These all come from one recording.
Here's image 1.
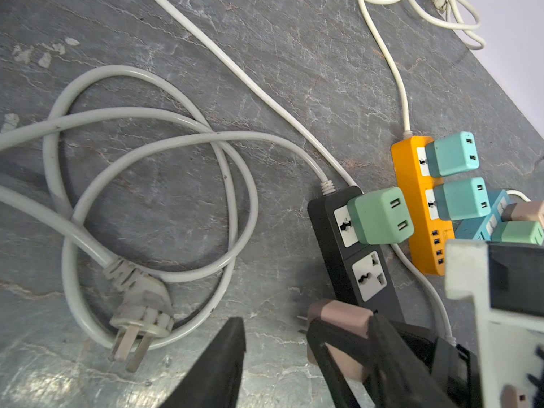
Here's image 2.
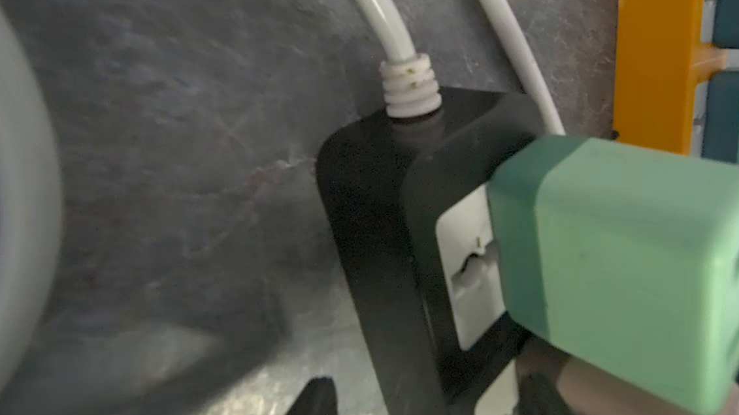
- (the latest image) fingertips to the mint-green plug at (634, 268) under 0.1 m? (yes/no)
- yes
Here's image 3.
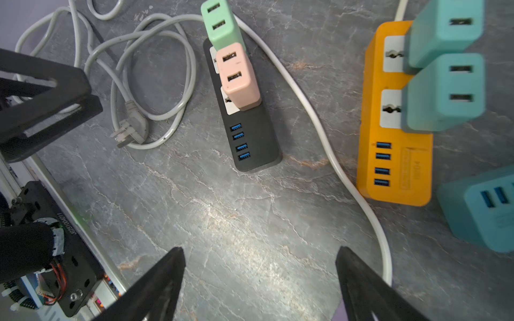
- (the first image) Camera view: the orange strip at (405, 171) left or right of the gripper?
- That's right.
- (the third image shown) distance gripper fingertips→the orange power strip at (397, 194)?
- 0.136 m away.
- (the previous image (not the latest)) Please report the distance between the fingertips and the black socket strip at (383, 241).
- 0.034 m, roughly.
